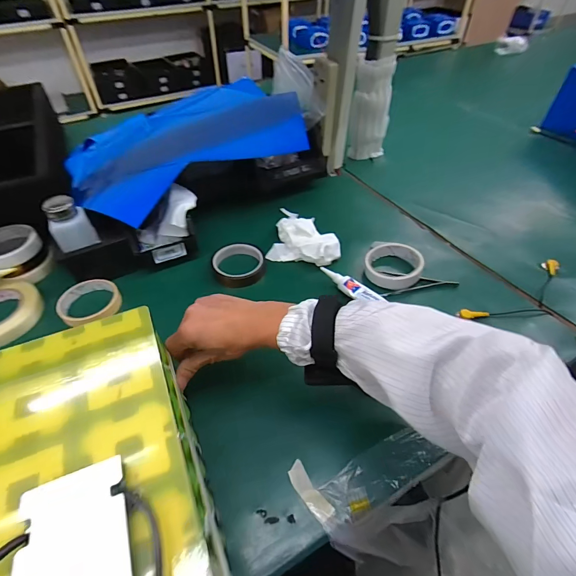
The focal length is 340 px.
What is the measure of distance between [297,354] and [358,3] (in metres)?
0.575

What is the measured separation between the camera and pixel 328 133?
71.2 cm

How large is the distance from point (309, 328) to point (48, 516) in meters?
0.238

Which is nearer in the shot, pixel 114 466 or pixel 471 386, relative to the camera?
pixel 114 466

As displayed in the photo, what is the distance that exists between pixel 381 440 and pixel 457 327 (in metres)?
0.170

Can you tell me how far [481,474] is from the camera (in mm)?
225

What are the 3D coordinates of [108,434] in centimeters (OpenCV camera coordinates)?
(-13.4, 11.0, 24.6)

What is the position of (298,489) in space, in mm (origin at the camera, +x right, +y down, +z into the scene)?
(11, 210, 341)

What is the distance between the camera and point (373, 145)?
2.589 feet

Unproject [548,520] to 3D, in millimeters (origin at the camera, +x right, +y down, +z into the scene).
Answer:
(140, 126, 180)

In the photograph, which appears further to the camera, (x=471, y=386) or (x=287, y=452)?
(x=287, y=452)

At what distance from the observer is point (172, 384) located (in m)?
0.333

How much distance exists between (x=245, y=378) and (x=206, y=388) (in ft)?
0.173

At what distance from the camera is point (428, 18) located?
1.823m

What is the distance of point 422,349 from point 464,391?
4.3 centimetres

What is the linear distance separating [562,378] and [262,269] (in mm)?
415

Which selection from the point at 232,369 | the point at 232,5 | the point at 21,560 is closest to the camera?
the point at 21,560

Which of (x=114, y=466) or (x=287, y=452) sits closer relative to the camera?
(x=114, y=466)

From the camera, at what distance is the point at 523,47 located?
1325 mm

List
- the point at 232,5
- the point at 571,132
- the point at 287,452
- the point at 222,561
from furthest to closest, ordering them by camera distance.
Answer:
1. the point at 232,5
2. the point at 571,132
3. the point at 287,452
4. the point at 222,561

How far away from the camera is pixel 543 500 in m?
0.184

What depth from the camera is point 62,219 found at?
0.500 meters

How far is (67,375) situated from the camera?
0.925 ft
